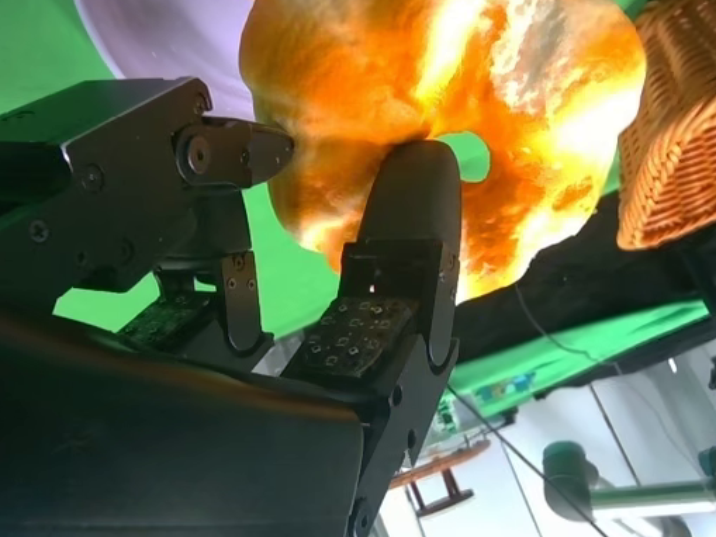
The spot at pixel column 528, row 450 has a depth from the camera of 176.7 cm.
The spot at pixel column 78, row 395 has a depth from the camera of 6.5 cm.
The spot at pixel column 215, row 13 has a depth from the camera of 18.6 cm.
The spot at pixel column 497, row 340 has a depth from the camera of 83.5 cm.
